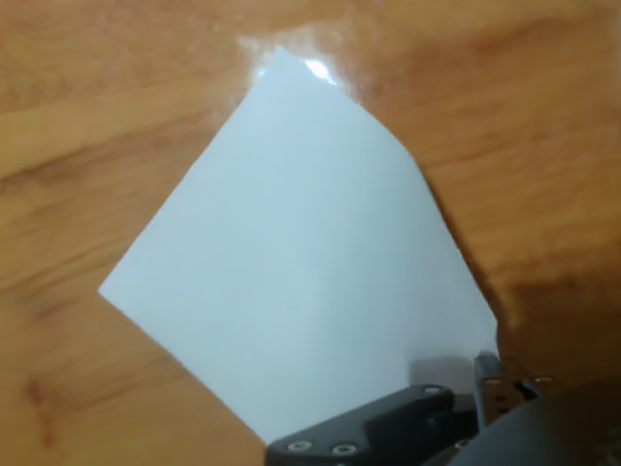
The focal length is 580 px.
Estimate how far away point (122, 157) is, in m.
0.40
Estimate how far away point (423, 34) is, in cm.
39.5
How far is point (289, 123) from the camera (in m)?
0.40
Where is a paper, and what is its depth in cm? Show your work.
Position in the image: (293, 278)
Opposite edges: (216, 395), (418, 170)
Size in pixels = √((418 - 216)² + (395 - 170)²) = 302 px
Actual size ≈ 20.7 cm
Distance = focal length × actual size / size in pixels = 580 × 20.7 / 302 = 39.8 cm
